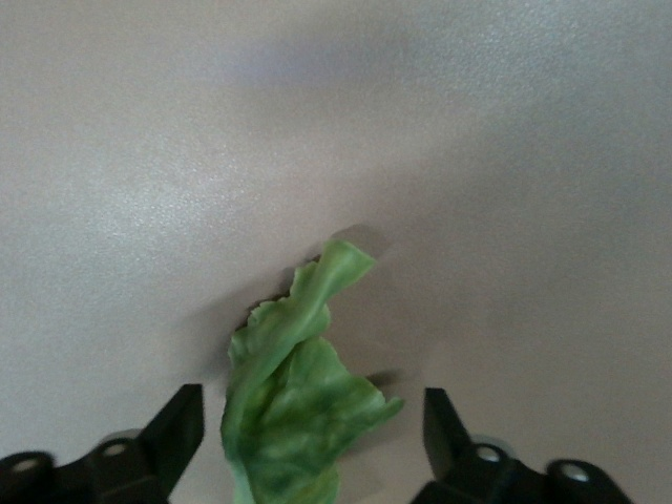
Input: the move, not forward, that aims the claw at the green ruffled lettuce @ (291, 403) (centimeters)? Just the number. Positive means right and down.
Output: [-0.6, -1.3]
